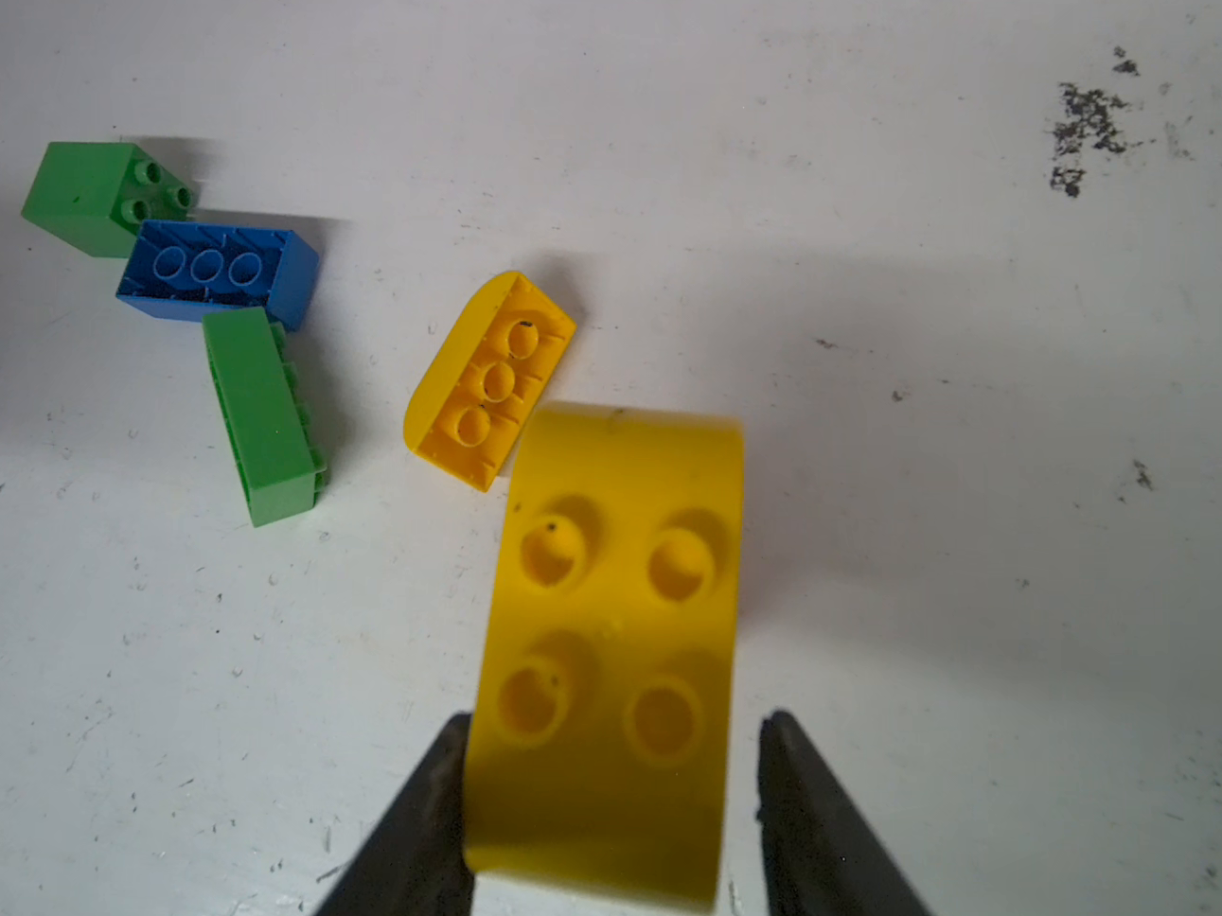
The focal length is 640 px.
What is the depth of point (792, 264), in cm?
23.8
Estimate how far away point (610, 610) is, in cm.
8.4
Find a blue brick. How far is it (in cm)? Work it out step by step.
Location: (199, 269)
Edges: (127, 265), (314, 283)
Apparent size = √((314 − 127)² + (283 − 265)²) = 188 px
Actual size ≈ 7.1 cm
Distance = focal length × actual size ÷ apparent size = 640 × 7.1 ÷ 188 = 24.2 cm
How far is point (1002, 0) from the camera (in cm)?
26.3
